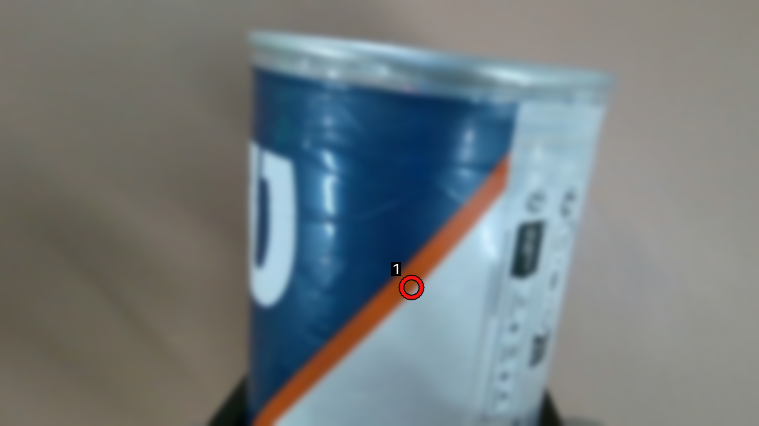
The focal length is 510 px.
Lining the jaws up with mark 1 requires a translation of 0.7 centimetres right and 5.0 centimetres up.
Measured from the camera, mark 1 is 9.5 centimetres away.
